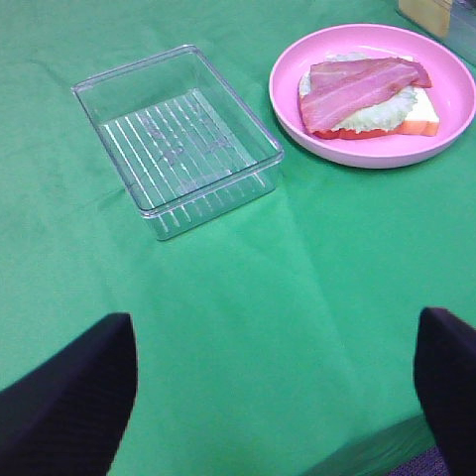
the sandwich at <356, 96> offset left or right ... 0.088 meters right
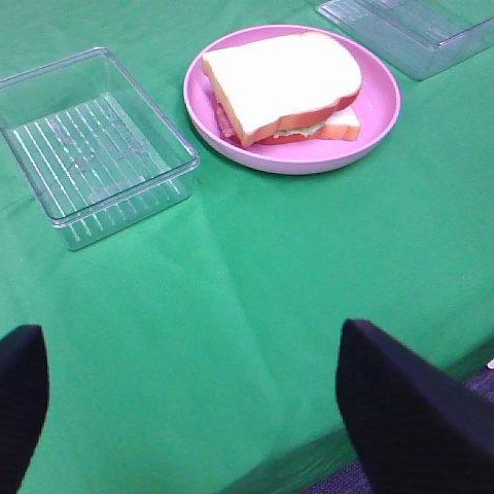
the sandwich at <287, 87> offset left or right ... 0.096 meters right
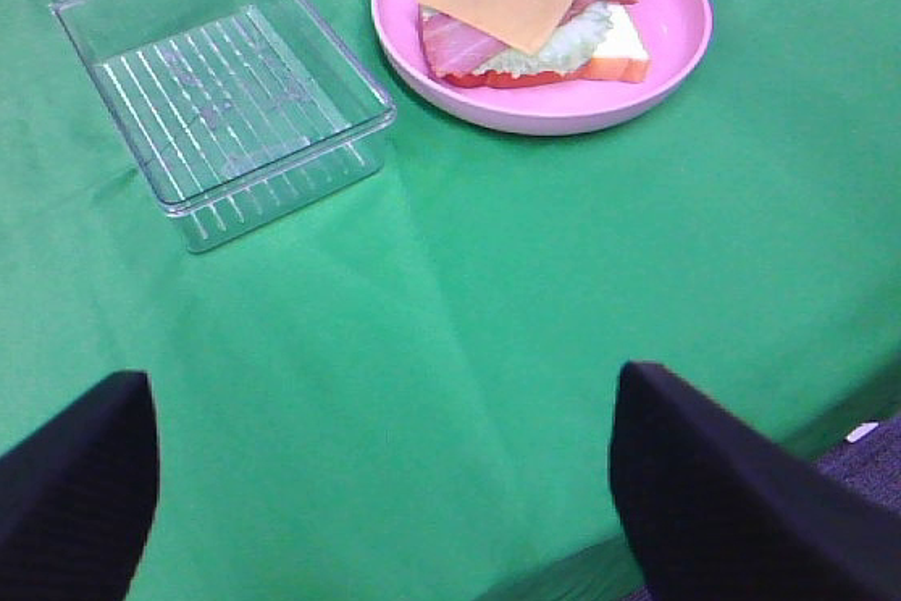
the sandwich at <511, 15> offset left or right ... 0.085 meters right
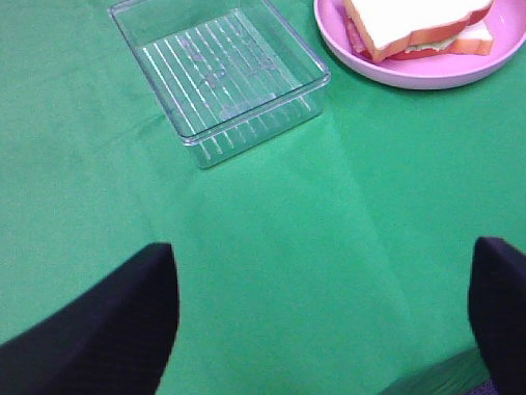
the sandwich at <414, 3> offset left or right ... 0.091 meters right
